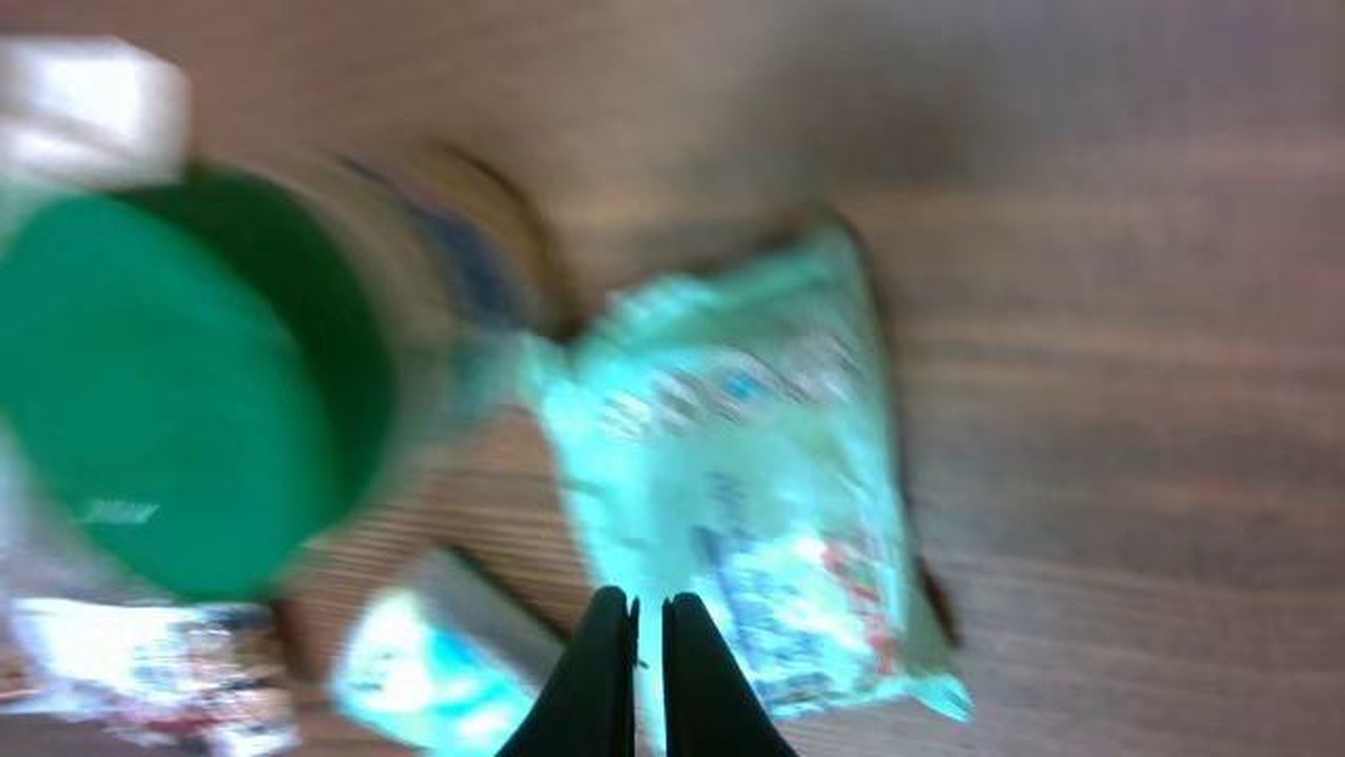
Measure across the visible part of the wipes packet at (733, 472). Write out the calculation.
Actual size ≈ 9.7 cm
Endpoints: (681, 275), (798, 714)
Size in pixels = √((798 − 681)² + (714 − 275)²) = 454 px
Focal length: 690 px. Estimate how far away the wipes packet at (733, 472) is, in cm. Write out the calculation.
Distance from the camera = focal length × actual size / size in pixels = 690 × 9.7 / 454 = 14.7 cm
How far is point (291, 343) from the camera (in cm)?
8.8
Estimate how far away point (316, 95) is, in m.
0.17
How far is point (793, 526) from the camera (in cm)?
13.8
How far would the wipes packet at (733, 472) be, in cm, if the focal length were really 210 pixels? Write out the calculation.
Distance from the camera = focal length × actual size / size in pixels = 210 × 9.7 / 454 = 4.5 cm
